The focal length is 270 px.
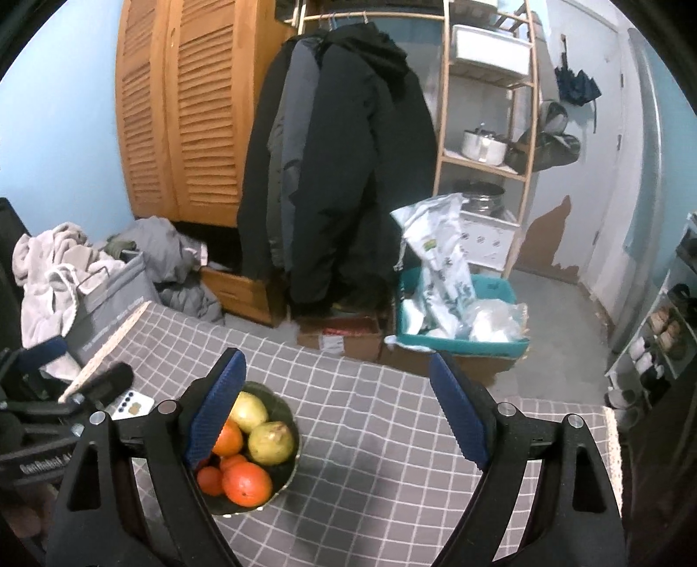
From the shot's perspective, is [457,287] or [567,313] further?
[567,313]

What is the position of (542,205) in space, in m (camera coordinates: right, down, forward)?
(1.204, -0.474, 1.304)

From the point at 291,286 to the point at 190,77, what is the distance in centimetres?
75.0

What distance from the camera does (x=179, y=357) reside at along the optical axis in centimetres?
47.8

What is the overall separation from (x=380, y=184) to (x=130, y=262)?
65.7 cm

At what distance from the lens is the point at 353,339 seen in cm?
83.8

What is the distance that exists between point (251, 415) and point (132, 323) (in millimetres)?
431

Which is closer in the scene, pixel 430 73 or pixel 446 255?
pixel 446 255

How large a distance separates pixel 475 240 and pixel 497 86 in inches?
25.14

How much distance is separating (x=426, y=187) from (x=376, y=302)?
46.3 centimetres

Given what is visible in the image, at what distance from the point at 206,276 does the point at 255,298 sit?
9.81 inches

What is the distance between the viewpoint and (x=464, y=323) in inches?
25.03

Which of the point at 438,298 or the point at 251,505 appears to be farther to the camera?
the point at 438,298

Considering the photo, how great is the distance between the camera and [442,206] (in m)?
0.621

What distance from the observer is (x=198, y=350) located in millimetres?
495

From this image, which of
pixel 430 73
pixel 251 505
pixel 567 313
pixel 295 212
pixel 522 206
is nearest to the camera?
pixel 251 505

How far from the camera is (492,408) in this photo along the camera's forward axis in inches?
2.86

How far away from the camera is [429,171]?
2.365 ft

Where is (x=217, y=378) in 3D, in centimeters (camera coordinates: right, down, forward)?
(-4.7, 3.4, 8.4)

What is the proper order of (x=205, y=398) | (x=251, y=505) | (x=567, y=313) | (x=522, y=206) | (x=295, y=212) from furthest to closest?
1. (x=567, y=313)
2. (x=522, y=206)
3. (x=295, y=212)
4. (x=251, y=505)
5. (x=205, y=398)

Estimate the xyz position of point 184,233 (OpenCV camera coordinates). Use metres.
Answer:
(-0.691, -0.214, 0.979)

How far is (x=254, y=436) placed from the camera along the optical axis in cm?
31.1

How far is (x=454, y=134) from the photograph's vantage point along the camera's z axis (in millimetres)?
877
